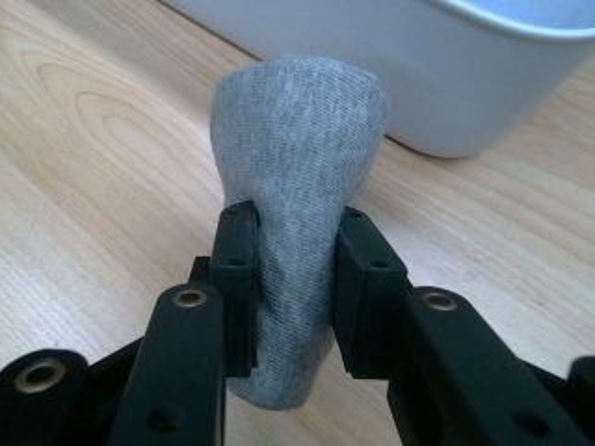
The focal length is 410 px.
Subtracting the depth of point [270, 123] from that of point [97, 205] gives 95 mm.
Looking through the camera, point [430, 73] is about 146 mm away.
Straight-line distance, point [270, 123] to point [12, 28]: 216 mm.
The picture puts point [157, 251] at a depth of 168 mm.
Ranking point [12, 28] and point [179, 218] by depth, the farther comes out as point [12, 28].
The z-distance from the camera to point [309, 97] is 76 mm.
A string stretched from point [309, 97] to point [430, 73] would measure 87 mm.
